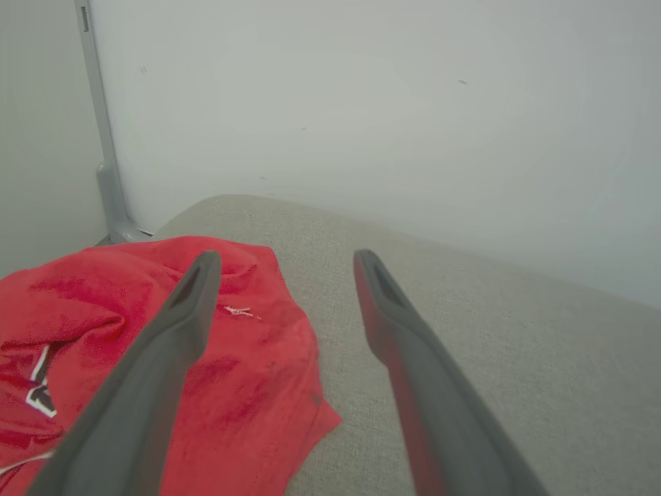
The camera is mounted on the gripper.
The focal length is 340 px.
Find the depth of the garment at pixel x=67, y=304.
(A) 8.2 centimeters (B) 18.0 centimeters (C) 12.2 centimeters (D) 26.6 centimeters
B
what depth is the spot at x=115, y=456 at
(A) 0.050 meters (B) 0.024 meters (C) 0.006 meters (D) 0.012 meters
A
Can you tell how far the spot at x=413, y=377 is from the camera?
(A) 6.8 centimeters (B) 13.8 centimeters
A
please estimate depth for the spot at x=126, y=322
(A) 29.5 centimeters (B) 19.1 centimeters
B
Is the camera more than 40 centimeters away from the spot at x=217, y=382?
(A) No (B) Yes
A
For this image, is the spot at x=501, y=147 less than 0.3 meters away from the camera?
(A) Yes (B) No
B
